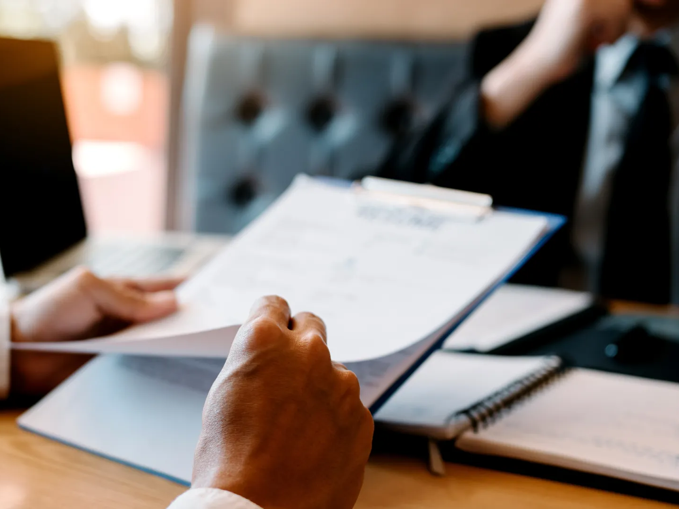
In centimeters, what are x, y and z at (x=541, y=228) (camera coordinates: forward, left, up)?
(53, -16, 2)

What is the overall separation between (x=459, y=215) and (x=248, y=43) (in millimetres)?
1076

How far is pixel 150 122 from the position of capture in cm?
435

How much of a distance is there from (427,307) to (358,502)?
0.14 metres

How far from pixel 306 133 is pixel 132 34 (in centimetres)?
143

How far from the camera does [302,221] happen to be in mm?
620

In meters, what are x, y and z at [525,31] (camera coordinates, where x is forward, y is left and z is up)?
(1.40, -0.38, 0.46)

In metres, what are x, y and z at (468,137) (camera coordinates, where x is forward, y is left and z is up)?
(1.21, -0.23, 0.21)

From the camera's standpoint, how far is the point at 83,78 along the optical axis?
3800 millimetres

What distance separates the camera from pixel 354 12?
1.70 meters

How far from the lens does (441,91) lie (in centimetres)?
143

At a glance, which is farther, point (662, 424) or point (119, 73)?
point (119, 73)

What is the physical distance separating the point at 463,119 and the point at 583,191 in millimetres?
408

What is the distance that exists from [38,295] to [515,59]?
95cm

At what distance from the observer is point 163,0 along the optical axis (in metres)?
1.90

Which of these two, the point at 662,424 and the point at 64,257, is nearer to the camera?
the point at 662,424

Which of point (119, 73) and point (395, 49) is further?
point (119, 73)

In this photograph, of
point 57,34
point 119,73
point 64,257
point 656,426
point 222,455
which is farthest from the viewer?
point 119,73

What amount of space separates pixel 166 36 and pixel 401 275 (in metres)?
1.60

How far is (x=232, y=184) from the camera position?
5.22 feet

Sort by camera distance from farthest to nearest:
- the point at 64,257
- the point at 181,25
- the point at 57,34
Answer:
the point at 57,34 → the point at 181,25 → the point at 64,257

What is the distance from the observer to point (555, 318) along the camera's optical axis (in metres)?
0.78

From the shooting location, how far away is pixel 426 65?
4.70ft
